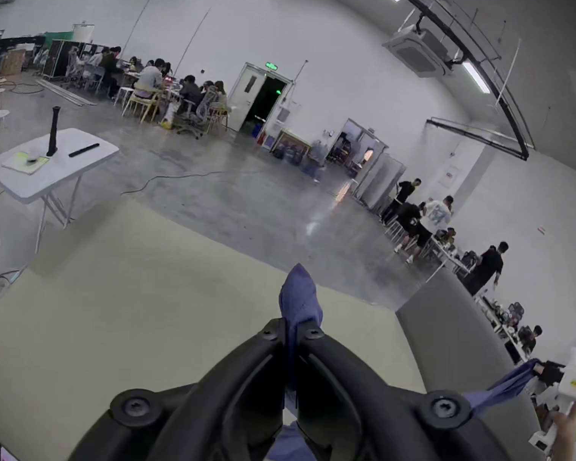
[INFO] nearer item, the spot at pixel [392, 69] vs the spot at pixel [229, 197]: spot at pixel [229, 197]
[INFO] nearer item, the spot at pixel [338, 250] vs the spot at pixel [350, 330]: spot at pixel [350, 330]
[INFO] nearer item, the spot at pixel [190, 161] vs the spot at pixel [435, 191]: spot at pixel [190, 161]
